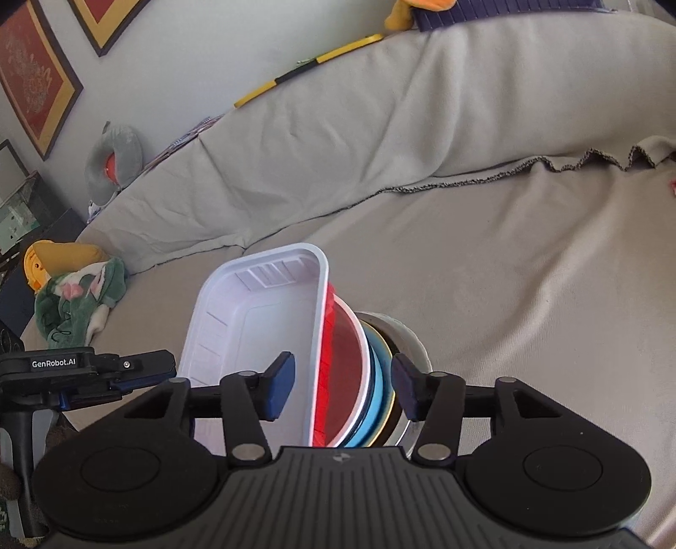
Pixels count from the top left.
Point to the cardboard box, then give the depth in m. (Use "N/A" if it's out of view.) N/A
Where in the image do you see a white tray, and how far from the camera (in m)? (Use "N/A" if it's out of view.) (254,334), 0.240 m
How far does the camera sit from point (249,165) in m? 0.642 m
